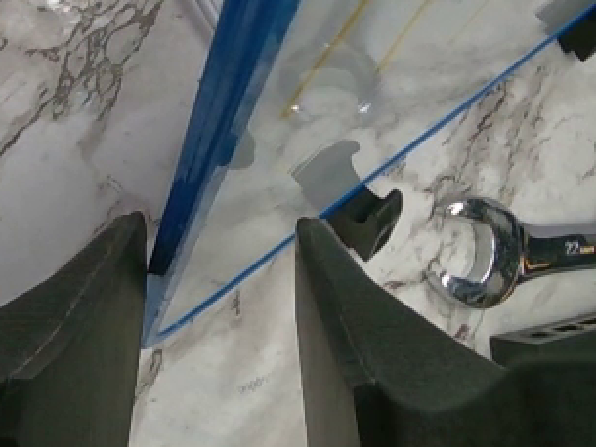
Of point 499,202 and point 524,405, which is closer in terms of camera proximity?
point 524,405

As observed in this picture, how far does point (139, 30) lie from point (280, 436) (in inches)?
5.57

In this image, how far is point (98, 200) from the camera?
23.3 centimetres

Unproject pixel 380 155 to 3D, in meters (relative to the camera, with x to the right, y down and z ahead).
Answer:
(0.026, -0.023, 0.250)

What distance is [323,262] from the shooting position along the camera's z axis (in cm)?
11.9

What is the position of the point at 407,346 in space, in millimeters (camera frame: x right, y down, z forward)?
(12, 13, 87)

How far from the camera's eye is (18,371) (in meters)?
0.077

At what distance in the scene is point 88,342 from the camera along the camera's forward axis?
0.098 metres

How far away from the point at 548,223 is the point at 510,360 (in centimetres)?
6.2

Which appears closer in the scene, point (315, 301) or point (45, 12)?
point (315, 301)

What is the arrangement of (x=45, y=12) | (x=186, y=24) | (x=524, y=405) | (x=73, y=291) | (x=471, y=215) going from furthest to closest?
(x=471, y=215)
(x=186, y=24)
(x=45, y=12)
(x=73, y=291)
(x=524, y=405)

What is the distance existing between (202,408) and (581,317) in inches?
6.71

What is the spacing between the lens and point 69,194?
9.00 inches

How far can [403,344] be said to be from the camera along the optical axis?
0.088 m

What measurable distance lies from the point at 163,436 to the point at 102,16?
132 millimetres

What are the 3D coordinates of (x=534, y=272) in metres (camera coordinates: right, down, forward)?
(0.092, 0.019, 0.310)

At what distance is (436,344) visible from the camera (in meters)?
0.089

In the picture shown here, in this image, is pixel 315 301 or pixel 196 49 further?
pixel 196 49

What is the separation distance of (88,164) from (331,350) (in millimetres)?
160

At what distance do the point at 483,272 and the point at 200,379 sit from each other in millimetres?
119

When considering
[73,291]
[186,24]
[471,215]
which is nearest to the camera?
[73,291]

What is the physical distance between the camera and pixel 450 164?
0.985 feet

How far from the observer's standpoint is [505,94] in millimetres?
315
